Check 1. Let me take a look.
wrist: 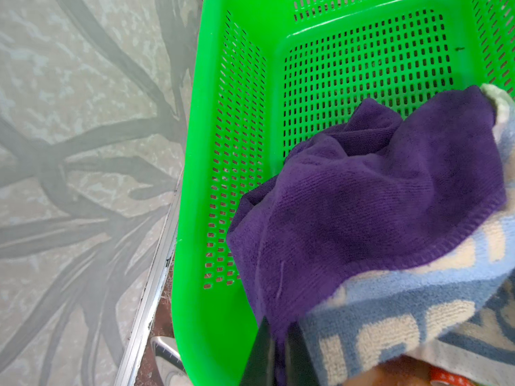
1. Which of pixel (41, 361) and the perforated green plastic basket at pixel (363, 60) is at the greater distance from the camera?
pixel (41, 361)
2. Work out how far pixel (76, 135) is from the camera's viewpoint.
about 10.9 inches
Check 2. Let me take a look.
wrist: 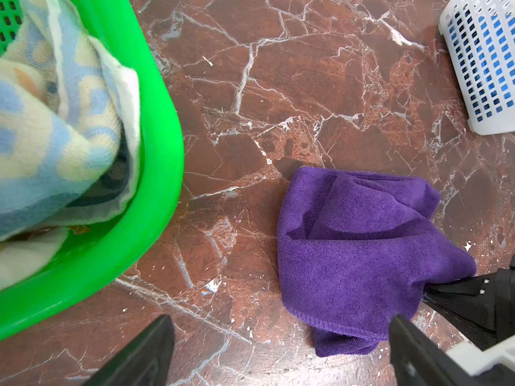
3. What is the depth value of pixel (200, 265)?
about 8.2 inches
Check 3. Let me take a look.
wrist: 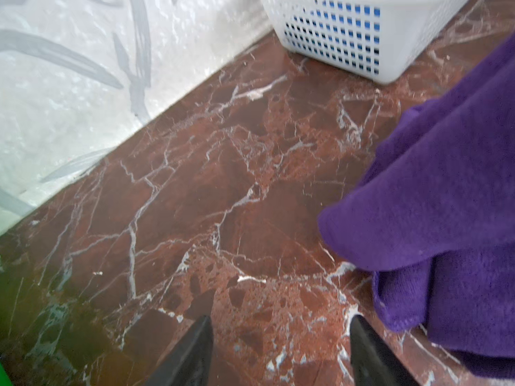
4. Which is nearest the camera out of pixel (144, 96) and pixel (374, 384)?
pixel (374, 384)
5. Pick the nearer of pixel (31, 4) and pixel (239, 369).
pixel (239, 369)
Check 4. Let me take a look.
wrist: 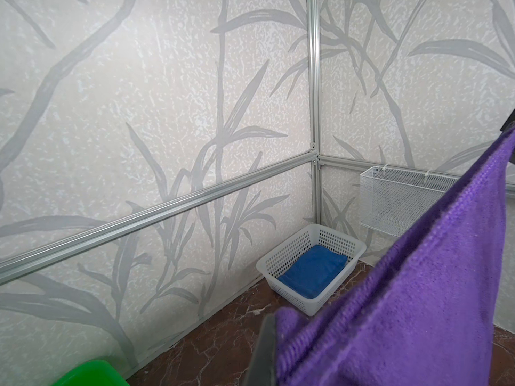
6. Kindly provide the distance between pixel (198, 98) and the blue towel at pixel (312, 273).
about 26.4 inches
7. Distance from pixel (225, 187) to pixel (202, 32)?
about 15.5 inches
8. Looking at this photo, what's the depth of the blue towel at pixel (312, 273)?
about 34.0 inches
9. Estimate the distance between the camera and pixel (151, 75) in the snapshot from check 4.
about 22.9 inches
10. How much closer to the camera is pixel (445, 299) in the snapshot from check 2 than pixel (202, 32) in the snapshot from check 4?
16.5 inches
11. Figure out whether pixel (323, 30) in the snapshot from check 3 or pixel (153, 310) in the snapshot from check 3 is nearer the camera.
pixel (153, 310) in the snapshot from check 3
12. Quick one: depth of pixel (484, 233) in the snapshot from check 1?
about 3.4 inches
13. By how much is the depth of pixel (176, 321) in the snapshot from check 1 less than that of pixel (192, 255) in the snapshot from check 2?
1.6 inches
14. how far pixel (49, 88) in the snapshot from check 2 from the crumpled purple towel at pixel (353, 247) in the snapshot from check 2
about 9.3 inches
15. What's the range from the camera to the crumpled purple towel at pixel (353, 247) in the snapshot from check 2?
about 7.7 inches
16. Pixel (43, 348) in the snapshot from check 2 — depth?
about 6.9 inches
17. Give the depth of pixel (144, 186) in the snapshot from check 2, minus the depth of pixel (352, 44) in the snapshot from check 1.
-5.2 inches
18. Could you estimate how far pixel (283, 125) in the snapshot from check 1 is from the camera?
about 10.7 inches
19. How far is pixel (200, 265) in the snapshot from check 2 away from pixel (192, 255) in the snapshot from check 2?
about 0.4 inches
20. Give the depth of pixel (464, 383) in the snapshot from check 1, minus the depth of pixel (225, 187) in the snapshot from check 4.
-25.2 inches
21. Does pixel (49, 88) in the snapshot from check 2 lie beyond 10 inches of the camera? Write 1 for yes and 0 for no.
0
